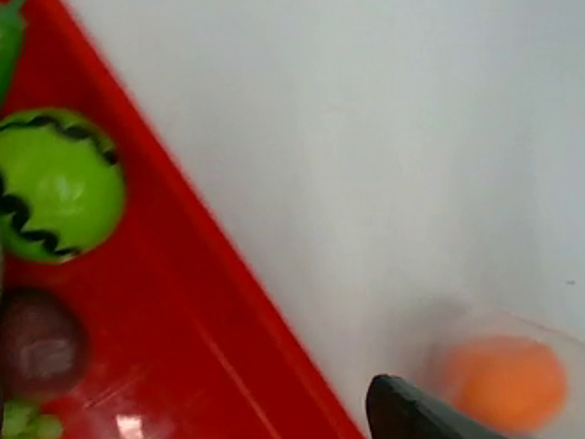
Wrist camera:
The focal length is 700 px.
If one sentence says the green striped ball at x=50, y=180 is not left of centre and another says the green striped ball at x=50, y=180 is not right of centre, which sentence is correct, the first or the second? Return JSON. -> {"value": "the second"}
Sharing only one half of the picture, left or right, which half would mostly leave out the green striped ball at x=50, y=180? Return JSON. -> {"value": "right"}
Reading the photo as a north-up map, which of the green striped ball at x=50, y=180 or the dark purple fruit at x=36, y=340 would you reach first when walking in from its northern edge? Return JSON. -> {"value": "the green striped ball"}
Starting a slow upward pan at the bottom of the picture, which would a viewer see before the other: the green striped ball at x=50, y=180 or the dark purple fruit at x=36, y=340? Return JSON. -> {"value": "the dark purple fruit"}
